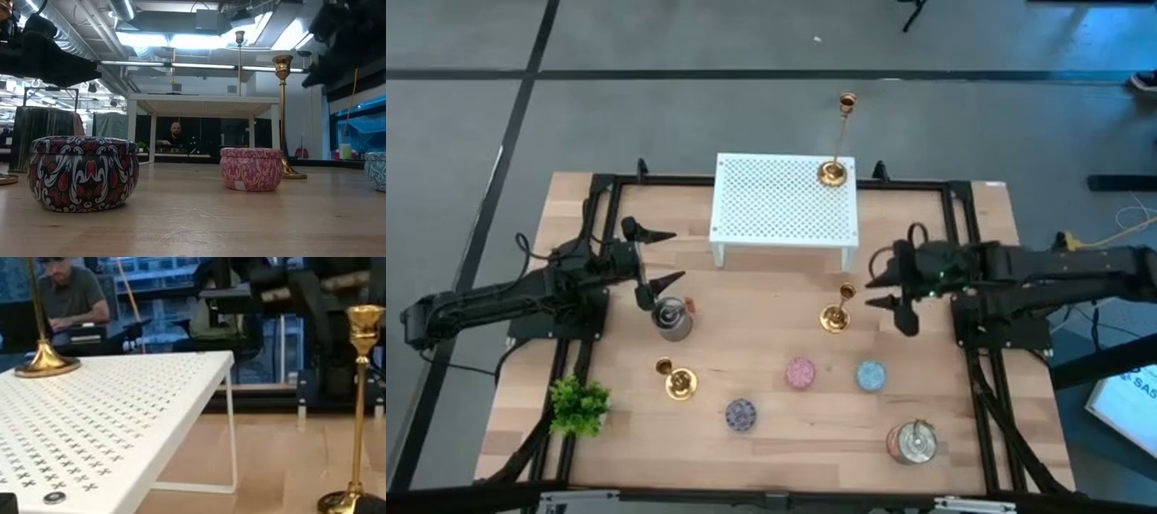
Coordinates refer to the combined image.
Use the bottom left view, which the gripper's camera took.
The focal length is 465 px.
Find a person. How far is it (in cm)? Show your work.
Position in the image: (60, 289)
Edges: (39, 289), (93, 273)
Apparent size = sqrt((93 - 39)^2 + (289 - 273)^2) = 56 px
Actual size ≈ 35.1 cm
Depth = focal length * actual size / apparent size = 465 * 35.1 / 56 = 291.5 cm
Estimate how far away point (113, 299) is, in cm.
295.3
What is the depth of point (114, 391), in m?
0.37
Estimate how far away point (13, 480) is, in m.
0.23
